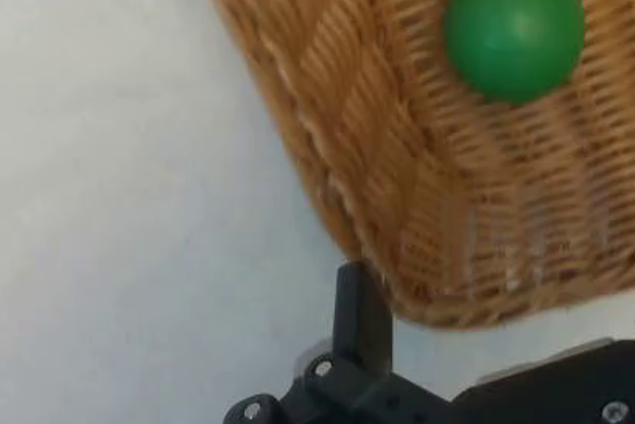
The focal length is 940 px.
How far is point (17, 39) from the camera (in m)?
0.333
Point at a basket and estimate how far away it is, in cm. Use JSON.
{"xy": [378, 130], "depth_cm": 30.8}
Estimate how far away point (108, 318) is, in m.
0.412
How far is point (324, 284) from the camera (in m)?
0.397
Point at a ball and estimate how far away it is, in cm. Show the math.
Pixel: (515, 30)
Endpoints: (442, 31), (584, 31)
Size in the image = 584 - 442 = 142 px
Physical size: about 4.3 cm
Depth = focal length * physical size / size in the image = 940 * 4.3 / 142 = 28.5 cm
